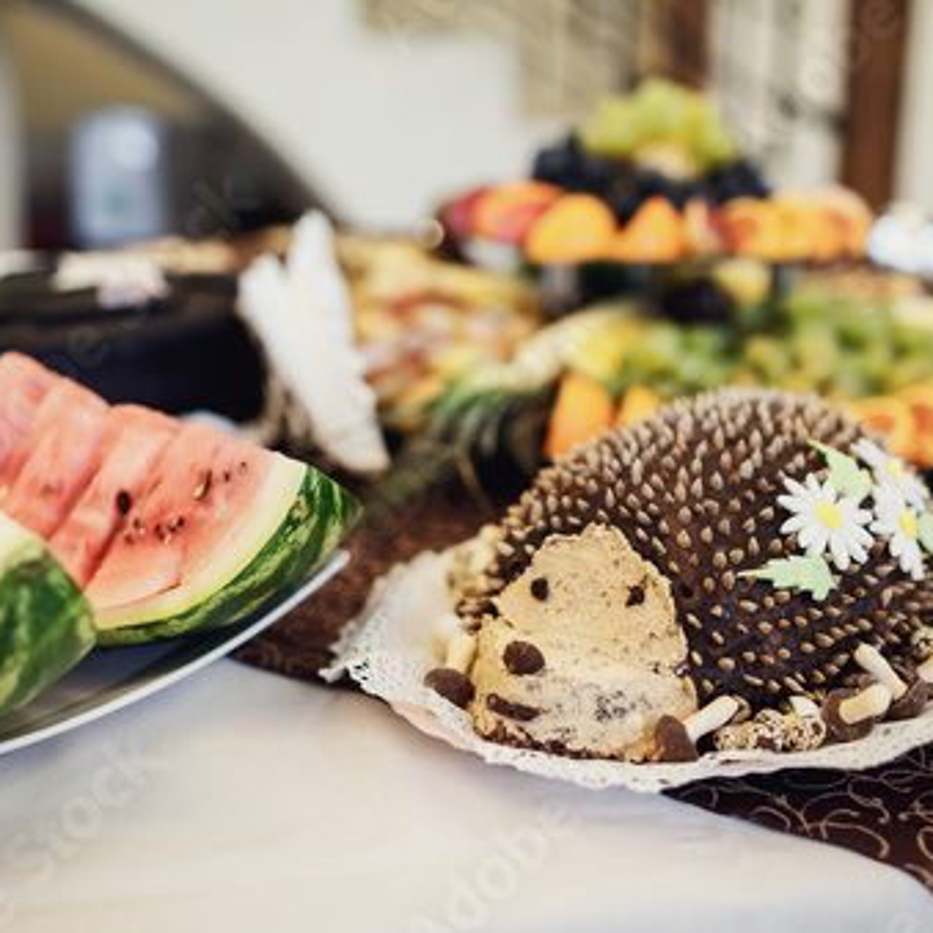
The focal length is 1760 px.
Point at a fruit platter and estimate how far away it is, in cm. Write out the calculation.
Location: (656, 196)
Endpoints: (452, 202), (871, 213)
Size in pixels = sqrt((871 - 452)**2 + (213 - 202)**2) = 419 px
Physical size ~ 32.6 cm
Depth = focal length * physical size / size in pixels = 1760 * 32.6 / 419 = 136.9 cm
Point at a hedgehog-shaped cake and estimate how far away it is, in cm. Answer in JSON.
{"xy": [708, 587], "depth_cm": 71.6}
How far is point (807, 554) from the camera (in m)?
0.73
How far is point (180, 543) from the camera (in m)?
0.75
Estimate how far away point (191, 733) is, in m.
0.77
